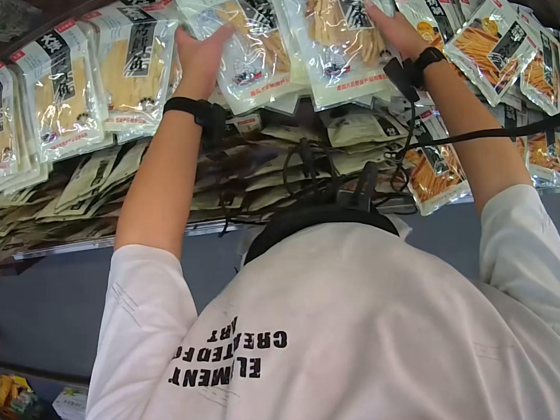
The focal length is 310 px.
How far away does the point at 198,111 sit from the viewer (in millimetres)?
389

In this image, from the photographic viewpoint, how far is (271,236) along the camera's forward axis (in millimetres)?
409

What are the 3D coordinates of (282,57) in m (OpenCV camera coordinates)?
(0.009, -0.243, 0.450)

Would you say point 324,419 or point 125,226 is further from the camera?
point 125,226

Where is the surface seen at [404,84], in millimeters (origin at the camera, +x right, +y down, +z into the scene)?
(181, -183, 395)

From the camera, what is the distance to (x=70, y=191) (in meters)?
0.57

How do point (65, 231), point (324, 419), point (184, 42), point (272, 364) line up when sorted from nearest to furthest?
point (324, 419) < point (272, 364) < point (184, 42) < point (65, 231)

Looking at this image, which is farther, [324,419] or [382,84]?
[382,84]

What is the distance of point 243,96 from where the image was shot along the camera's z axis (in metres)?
0.45

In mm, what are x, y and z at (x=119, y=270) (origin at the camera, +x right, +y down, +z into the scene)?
(-159, 58, 271)

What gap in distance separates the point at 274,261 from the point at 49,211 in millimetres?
549

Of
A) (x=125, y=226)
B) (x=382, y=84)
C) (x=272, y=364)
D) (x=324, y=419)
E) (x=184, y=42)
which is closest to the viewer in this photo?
(x=324, y=419)

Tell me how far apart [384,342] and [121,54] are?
618 millimetres

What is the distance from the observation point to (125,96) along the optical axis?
1.647 feet

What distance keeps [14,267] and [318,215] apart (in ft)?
3.44

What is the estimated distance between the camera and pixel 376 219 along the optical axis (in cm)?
42.5

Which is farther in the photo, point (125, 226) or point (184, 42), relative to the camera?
point (184, 42)

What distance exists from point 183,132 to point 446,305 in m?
0.34

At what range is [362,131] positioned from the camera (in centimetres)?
56.1

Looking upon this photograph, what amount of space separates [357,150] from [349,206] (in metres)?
0.16

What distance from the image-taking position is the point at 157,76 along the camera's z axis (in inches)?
19.14

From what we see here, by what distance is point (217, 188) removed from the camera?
604mm

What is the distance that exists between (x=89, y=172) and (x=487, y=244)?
29.31 inches
